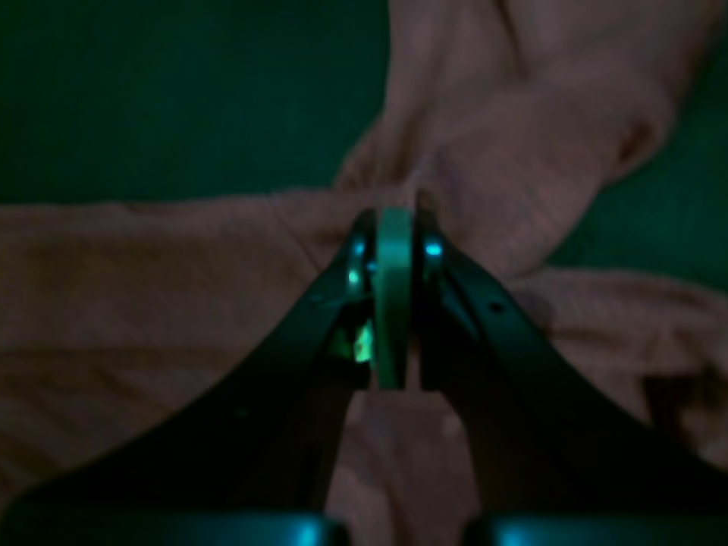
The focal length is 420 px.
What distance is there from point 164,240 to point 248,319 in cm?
5.2

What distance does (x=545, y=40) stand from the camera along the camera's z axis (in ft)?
0.503

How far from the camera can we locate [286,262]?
0.174 m

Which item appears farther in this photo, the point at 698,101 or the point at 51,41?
the point at 51,41

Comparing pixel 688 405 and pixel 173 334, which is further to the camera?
pixel 173 334

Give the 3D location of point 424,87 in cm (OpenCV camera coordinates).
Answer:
(2.5, -7.4, 16.5)

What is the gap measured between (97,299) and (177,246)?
0.047 metres

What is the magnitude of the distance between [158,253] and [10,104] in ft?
0.376

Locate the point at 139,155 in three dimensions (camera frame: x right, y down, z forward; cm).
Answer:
(-10.3, -5.4, 20.2)

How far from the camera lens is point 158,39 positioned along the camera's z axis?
0.200m

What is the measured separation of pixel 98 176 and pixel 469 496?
220 millimetres

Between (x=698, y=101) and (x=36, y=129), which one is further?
(x=36, y=129)

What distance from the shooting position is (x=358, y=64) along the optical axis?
0.574ft

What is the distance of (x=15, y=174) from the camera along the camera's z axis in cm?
22.0

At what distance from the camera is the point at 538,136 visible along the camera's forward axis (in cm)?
14.4

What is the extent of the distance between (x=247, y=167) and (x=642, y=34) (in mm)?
166

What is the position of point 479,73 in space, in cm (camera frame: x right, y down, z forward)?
(4.6, -8.0, 16.2)

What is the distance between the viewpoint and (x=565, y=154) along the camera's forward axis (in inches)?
5.64

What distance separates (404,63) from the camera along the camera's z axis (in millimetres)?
167

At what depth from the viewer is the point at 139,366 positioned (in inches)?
7.59
